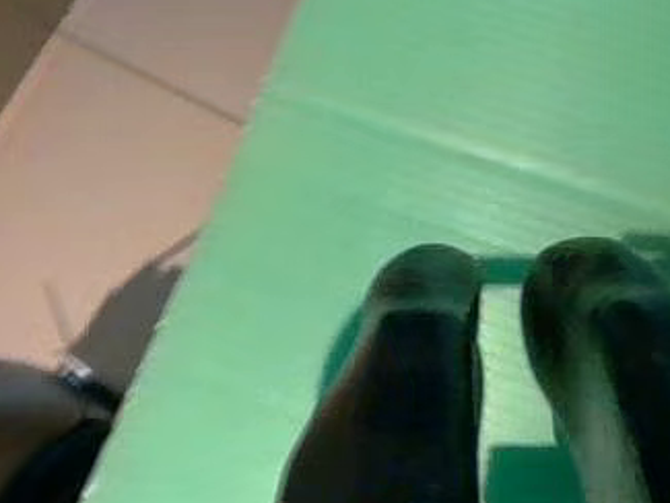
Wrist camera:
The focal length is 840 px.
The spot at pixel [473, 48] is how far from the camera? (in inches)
6 in

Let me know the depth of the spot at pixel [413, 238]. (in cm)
16 cm

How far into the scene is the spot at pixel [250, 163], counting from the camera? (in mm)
174 mm

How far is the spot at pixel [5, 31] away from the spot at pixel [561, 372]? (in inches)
36 in

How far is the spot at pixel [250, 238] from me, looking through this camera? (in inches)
7 in

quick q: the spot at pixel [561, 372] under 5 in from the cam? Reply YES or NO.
YES

